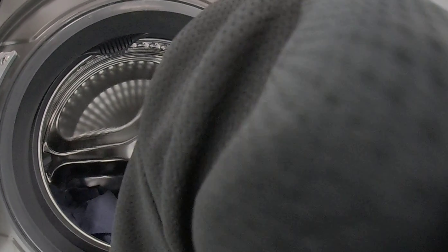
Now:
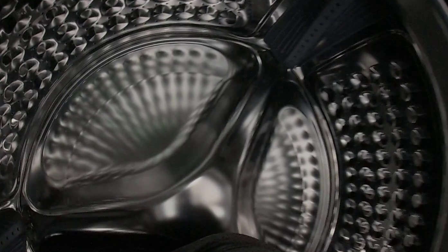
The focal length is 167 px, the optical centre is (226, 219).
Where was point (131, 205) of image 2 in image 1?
[109, 146]
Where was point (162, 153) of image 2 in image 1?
[125, 121]
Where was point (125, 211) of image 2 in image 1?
[106, 150]
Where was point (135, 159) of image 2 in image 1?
[111, 124]
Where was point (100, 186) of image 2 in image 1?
[92, 138]
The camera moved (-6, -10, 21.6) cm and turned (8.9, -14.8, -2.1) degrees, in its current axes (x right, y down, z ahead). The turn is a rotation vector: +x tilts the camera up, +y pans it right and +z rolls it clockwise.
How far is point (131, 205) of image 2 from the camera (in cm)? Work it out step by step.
Same point in image 1: (109, 146)
Lens distortion: too large to triangulate
Estimated depth ≈ 17.0 cm
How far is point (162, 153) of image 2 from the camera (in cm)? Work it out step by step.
Same point in image 1: (125, 121)
Lens distortion: too large to triangulate
Estimated depth ≈ 16.6 cm
